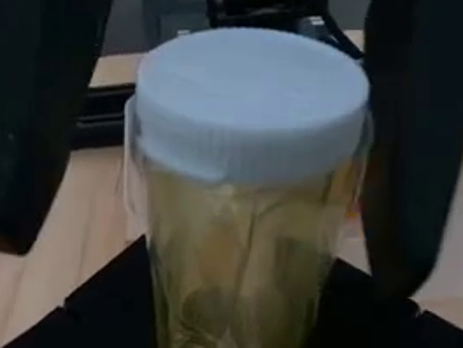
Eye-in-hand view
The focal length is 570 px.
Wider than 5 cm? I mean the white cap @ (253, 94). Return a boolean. false
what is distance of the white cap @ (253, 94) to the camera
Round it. 6 cm
